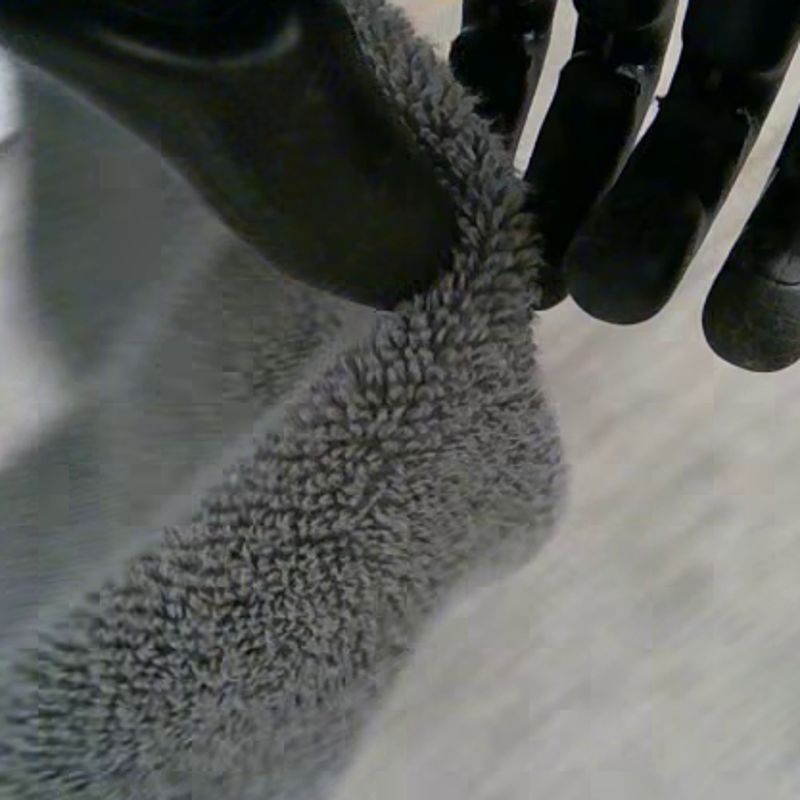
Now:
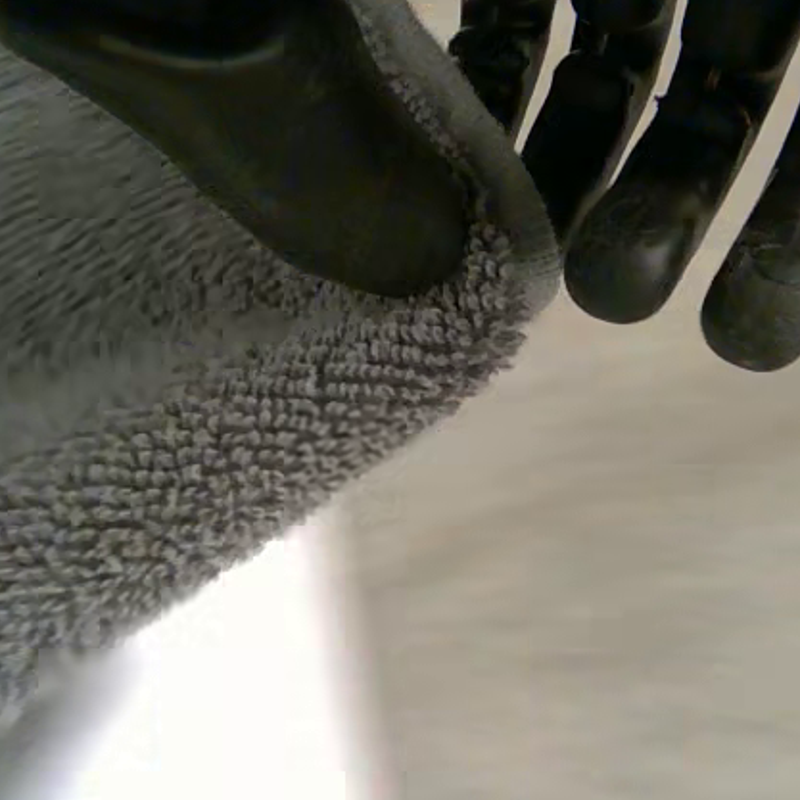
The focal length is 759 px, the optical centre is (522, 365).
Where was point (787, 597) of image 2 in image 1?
[556, 569]
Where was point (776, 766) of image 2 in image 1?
[598, 725]
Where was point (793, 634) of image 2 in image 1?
[572, 599]
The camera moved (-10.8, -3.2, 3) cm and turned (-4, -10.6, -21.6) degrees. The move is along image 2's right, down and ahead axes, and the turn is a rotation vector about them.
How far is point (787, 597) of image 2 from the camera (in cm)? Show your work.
Match in image 1: (556, 569)
Lens distortion: small
Without the rotation = (556, 569) rotated by (4, 10.6, 21.6) degrees = (626, 541)
Parallax in x = 626 - 787 = -161 px
Pixels from centre = 626 - 522 = 104 px
Depth = (focal length * move right - pixels from centre * move ahead) / parallax = (759 * (-10.8) - 104 * 3) / (-161) = (-8197.2 - 312) / (-161) = -8509.2 / (-161) = 52.9 cm
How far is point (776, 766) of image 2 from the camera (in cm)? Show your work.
Match in image 1: (598, 725)
Lens distortion: small
Without the rotation = (598, 725) rotated by (4, 10.6, 21.6) degrees = (607, 698)
Parallax in x = 607 - 776 = -169 px
Pixels from centre = 607 - 522 = 85 px
Depth = (focal length * move right - pixels from centre * move ahead) / parallax = (759 * (-10.8) - 85 * 3) / (-169) = (-8197.2 - 255) / (-169) = -8452.2 / (-169) = 50.0 cm
